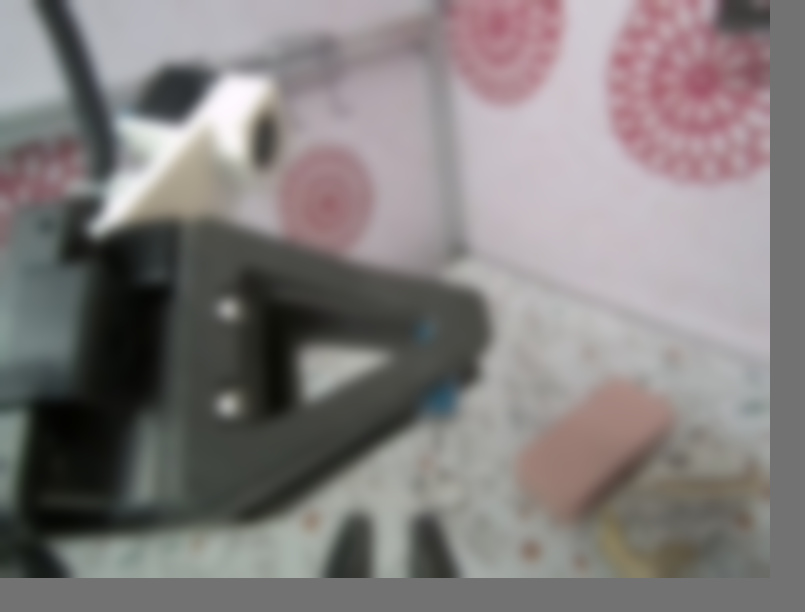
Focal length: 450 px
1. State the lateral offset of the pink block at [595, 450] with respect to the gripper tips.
19.2 centimeters right
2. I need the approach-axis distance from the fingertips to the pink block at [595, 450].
24.1 centimeters
